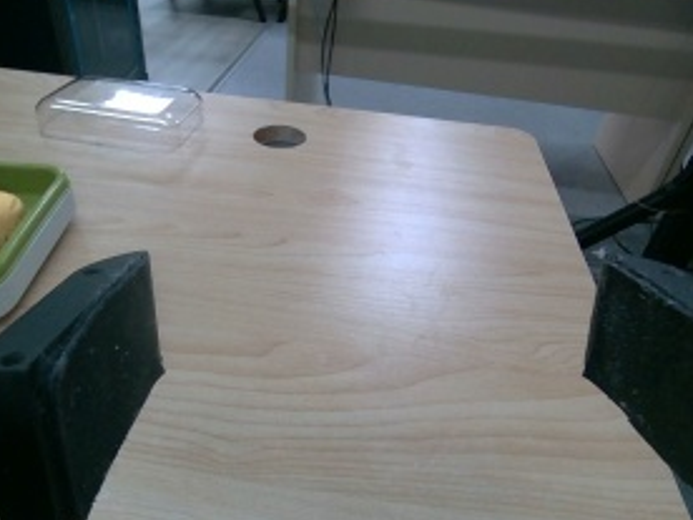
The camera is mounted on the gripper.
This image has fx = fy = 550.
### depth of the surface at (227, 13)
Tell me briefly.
The depth is 2.98 metres.

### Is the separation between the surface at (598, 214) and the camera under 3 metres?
yes

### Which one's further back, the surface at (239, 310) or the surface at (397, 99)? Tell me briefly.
The surface at (397, 99) is farther.

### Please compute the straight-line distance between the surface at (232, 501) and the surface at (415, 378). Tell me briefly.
Straight line: 0.11 metres.

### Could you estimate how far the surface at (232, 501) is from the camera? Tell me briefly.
Estimated at 0.23 metres.

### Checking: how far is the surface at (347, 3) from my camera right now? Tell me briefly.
It's 1.34 metres away.

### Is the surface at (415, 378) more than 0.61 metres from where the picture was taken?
no

